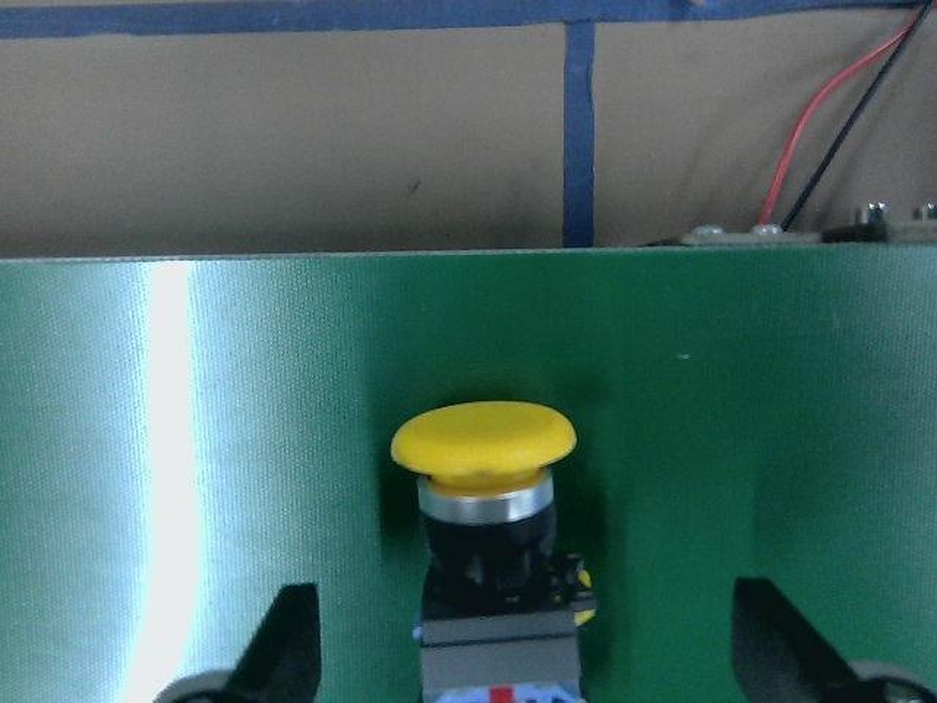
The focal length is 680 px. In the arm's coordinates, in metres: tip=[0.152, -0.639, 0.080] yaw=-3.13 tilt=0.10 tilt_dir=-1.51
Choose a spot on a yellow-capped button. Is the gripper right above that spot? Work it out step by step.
Yellow-capped button: at (483, 447)
Where the gripper would land: (521, 596)
Offset right in the image: about -0.009 m
Offset up in the image: about 0.037 m
Image right, in the arm's axes = (cos(yaw), sin(yaw)) = (cos(-3.13), sin(-3.13)) = (-1.000, -0.012)
Image up, in the arm's axes = (-sin(yaw), cos(yaw)) = (0.012, -1.000)
Move = offset right * image right + offset up * image up = -0.009 * (-1.000, -0.012) + 0.037 * (0.012, -1.000) = (0.009, -0.037) m
Goal = tip + move = (0.152, -0.639) + (0.009, -0.037) = (0.161, -0.676) m
Distance to move = sqrt(0.009^2 + (-0.037)^2) = 0.038 m
Lined up (within 0.02 m)? 0.038 >= 0.02, so no
